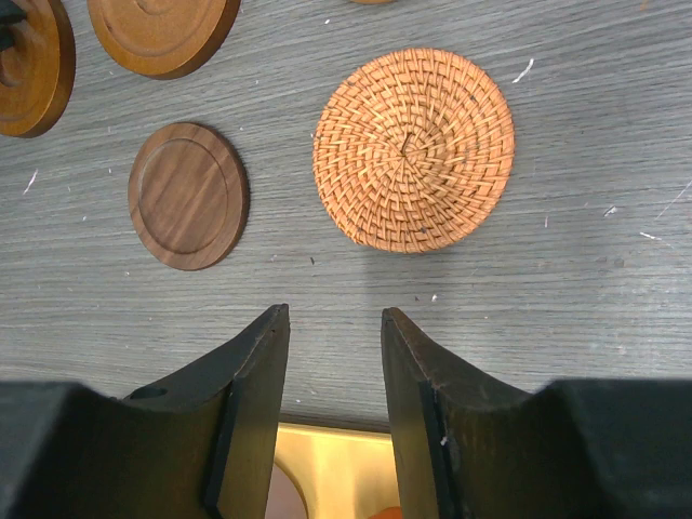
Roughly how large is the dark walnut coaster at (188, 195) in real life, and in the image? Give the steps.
True size ≈ 8.8 cm
Opposite edges: (189, 123), (189, 269)
Size in the image = 269 - 123 = 146 px
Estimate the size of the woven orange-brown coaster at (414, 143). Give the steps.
True size ≈ 9.6 cm
Opposite edges: (414, 49), (414, 251)
Size in the image = 251 - 49 = 202 px
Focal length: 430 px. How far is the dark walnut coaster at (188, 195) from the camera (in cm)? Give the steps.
Depth = focal length * true size / size in the image = 430 * 8.8 / 146 = 25.9 cm
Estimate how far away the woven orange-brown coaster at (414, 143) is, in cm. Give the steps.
Depth = focal length * true size / size in the image = 430 * 9.6 / 202 = 20.4 cm
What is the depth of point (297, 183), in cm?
23.6
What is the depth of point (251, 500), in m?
0.089
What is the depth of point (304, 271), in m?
0.240
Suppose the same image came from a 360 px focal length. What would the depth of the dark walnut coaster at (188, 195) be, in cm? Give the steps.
Depth = focal length * true size / size in the image = 360 * 8.8 / 146 = 21.7 cm
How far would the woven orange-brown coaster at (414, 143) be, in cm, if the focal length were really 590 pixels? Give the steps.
Depth = focal length * true size / size in the image = 590 * 9.6 / 202 = 28.0 cm
